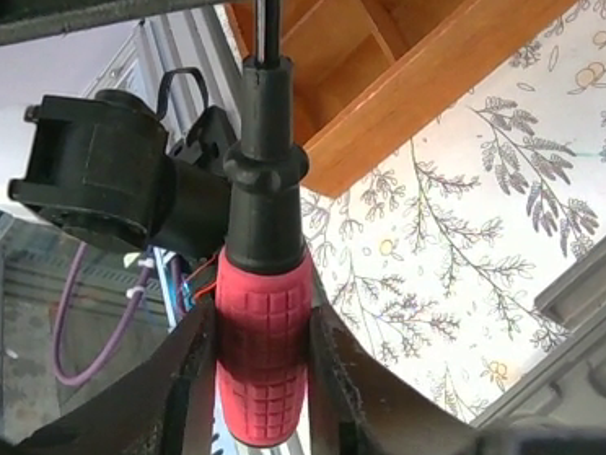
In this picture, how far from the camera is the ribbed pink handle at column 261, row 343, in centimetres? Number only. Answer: 12.0
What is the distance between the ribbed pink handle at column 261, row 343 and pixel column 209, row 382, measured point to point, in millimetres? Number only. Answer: 27
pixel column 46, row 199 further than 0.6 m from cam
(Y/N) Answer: N.
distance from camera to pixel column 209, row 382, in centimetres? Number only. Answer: 9.3
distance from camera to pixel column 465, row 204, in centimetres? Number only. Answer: 34.0
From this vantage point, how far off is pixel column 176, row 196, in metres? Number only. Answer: 0.409
